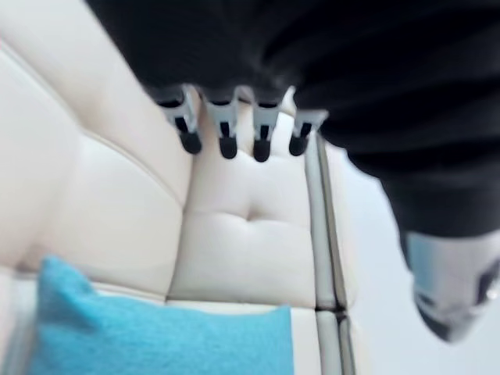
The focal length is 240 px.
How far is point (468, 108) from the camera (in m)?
0.063
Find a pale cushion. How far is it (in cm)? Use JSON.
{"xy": [245, 251], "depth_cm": 54.0}
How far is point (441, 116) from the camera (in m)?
0.067
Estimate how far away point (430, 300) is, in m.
0.160
